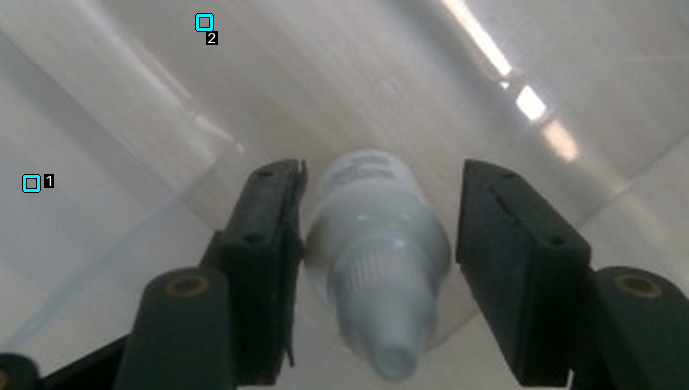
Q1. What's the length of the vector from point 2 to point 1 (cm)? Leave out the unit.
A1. 7.4

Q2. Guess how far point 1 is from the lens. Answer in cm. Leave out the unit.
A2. 15.4

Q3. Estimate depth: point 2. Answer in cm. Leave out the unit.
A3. 14.2

